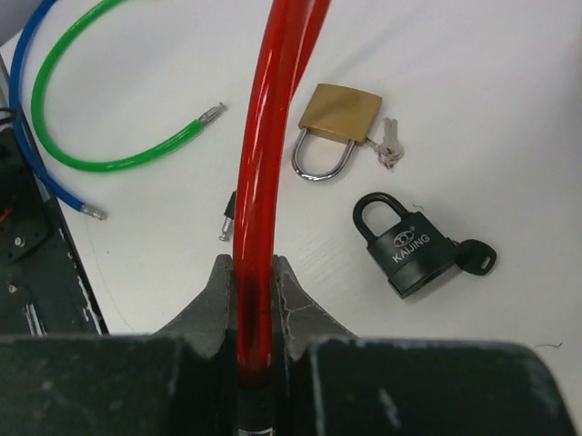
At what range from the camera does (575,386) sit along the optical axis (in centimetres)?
28.0

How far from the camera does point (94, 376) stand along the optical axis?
0.103 feet

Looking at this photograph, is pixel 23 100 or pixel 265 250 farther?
pixel 23 100

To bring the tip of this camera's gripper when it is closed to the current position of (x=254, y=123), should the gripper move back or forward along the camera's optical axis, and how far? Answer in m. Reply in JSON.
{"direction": "back", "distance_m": 0.036}

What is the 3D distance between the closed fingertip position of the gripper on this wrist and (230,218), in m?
0.243

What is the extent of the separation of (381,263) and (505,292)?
93 millimetres

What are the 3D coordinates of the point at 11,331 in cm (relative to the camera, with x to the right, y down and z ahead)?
(-30.2, 12.2, 39.9)

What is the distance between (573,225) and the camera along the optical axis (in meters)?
0.314

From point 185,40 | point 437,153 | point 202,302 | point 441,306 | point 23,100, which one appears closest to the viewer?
point 202,302

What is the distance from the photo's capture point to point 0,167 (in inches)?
16.81

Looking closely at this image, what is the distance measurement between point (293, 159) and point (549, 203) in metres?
0.215

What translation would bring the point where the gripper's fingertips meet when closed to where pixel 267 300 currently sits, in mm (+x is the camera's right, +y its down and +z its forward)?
(7, 3, -51)

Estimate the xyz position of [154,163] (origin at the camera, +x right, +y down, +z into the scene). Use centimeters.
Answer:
(-15.5, -6.2, 43.3)

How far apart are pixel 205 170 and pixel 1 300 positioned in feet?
0.899

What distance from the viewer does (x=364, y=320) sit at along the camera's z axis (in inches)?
12.83

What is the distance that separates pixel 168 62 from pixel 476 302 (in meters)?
0.427

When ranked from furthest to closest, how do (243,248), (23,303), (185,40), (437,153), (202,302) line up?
(185,40), (23,303), (437,153), (243,248), (202,302)

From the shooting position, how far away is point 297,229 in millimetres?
366

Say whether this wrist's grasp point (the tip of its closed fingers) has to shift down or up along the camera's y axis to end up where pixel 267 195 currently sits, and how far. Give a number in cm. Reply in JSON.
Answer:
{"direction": "up", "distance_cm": 2.4}

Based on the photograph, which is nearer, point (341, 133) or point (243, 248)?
point (243, 248)

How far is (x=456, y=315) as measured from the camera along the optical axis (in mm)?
312

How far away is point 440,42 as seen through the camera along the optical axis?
39.7 cm

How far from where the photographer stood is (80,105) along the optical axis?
0.494m

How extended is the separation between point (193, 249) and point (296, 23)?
0.300m

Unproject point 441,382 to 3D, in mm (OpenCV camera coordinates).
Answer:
(12, 14, 33)

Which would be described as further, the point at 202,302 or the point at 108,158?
the point at 108,158

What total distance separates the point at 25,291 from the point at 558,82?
564 millimetres
